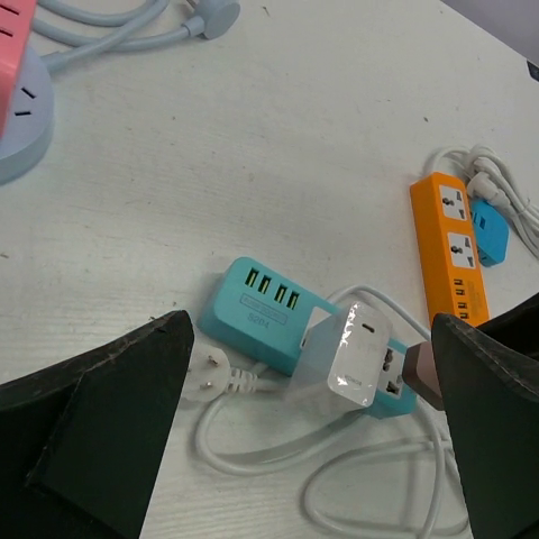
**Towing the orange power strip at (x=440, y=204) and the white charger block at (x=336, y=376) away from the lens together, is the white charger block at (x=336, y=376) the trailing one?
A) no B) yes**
B)

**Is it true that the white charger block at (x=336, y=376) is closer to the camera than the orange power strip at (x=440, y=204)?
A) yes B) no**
A)

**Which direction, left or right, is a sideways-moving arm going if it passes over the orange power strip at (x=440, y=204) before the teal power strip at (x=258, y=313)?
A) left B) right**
A)

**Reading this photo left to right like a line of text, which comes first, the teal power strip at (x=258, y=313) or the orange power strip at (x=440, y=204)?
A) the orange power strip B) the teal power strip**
B)

